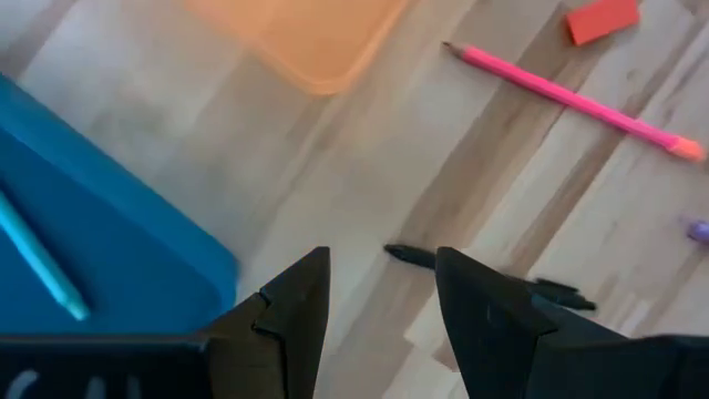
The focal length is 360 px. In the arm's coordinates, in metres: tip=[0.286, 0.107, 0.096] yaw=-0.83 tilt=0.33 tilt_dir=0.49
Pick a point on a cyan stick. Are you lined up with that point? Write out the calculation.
Cyan stick: pixel (40, 261)
Going straight down, the gripper lands at: (358, 228)
Error right in the image ≈ -0.178 m
Error up in the image ≈ -0.015 m
Image right, in the arm's axes = (cos(yaw), sin(yaw)) = (cos(-0.83), sin(-0.83)) = (0.675, -0.738)
Image up, in the arm's axes = (-sin(yaw), cos(yaw)) = (0.738, 0.675)
Move = error right * image right + error up * image up = -0.178 * (0.675, -0.738) + (-0.015) * (0.738, 0.675) = (-0.131, 0.121) m
Target = tip + move = (0.286, 0.107) + (-0.131, 0.121) = (0.155, 0.228) m
Distance to move = sqrt((-0.131)^2 + 0.121^2) = 0.178 m
Lined up (within 0.02 m)? 0.178 >= 0.02, so no
